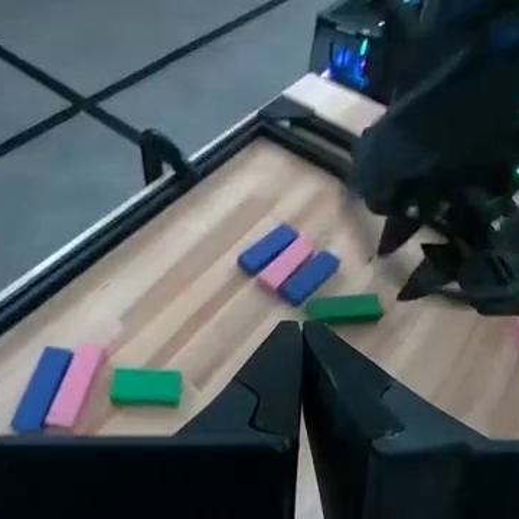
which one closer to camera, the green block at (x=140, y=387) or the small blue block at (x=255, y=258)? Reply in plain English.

The green block is closer to the camera.

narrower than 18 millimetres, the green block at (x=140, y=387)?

nope

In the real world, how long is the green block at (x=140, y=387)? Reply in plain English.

I'd put the green block at (x=140, y=387) at 60 millimetres.

